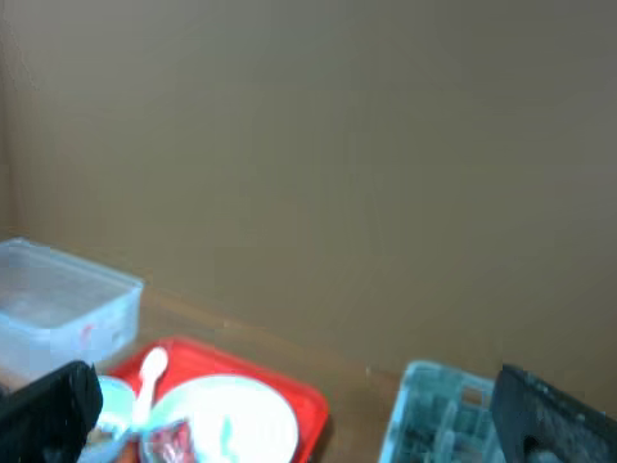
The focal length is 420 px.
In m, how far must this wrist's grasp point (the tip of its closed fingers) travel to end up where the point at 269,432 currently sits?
0.489

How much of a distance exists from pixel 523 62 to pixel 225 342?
23.47 inches

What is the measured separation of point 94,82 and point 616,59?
2.607 ft

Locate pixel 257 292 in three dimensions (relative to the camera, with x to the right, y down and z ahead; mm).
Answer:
(-90, 108, 737)

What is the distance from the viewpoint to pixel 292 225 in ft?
2.226

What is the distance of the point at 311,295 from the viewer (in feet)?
2.286

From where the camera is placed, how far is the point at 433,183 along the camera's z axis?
22.77 inches

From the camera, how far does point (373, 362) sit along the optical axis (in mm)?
684

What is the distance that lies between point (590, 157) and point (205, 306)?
0.649m

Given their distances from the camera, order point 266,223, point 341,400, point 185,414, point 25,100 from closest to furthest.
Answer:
point 185,414
point 341,400
point 266,223
point 25,100

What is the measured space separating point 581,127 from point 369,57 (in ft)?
0.895

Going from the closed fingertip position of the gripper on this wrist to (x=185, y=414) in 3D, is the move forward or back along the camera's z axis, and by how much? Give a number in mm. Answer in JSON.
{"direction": "forward", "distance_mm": 433}

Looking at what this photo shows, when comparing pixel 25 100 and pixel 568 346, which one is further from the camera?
pixel 25 100

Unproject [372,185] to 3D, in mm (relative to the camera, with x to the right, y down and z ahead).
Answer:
(92, -67, 612)

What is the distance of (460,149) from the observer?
555 millimetres

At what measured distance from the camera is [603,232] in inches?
20.37

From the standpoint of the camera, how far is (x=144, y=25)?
2.239 feet

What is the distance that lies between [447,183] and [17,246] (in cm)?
74.9

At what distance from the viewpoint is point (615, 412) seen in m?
0.562

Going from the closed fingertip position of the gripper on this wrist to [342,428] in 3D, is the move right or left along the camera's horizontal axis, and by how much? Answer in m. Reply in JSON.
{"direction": "right", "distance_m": 0.049}

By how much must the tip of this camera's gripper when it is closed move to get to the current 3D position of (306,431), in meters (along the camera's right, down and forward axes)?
(0.001, 0.224, 0.444)

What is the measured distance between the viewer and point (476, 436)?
54.9 cm

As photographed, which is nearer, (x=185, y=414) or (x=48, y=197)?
(x=185, y=414)

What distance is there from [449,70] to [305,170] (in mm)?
242

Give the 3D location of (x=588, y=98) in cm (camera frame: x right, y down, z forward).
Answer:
(32.2, -15.3, 48.8)

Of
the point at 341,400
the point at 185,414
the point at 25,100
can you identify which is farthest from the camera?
the point at 25,100

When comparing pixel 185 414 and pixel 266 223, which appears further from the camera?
pixel 266 223
